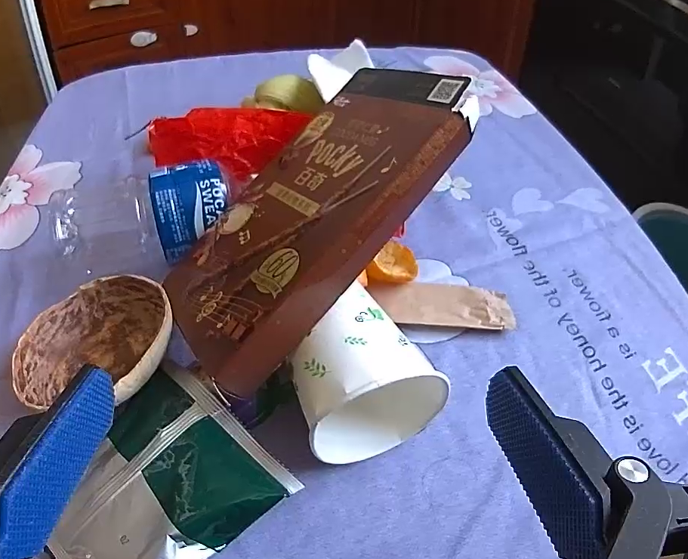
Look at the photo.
Farther one, the spot at <582, 96> or the spot at <683, 161>? the spot at <582, 96>
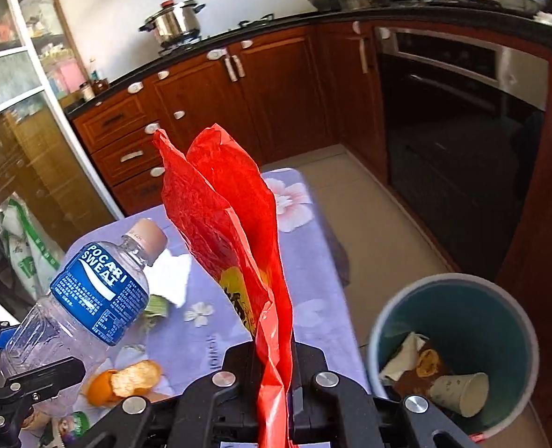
Farther one, the spot at <254, 429> or the spot at <479, 221>? the spot at <479, 221>
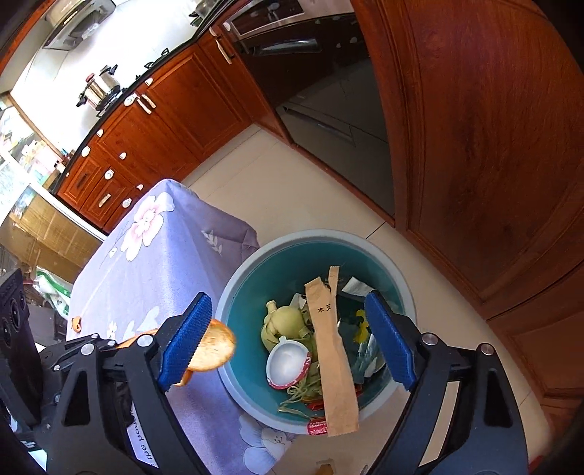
Farther one, the spot at <302, 147> or the spot at <325, 307>? the spot at <302, 147>
